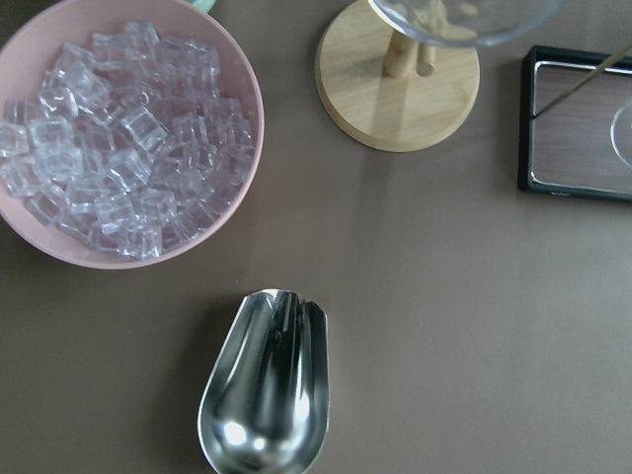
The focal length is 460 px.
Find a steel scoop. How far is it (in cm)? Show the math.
Location: (264, 407)
Endpoints: (208, 381), (327, 381)
Size in the image = 327 − 208 = 119 px
Actual size ≈ 9.3 cm
Depth = focal length × actual size / size in the image = 460 × 9.3 / 119 = 35.9 cm
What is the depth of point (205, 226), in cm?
33.4
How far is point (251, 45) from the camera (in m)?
0.43
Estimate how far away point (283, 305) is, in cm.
39.0
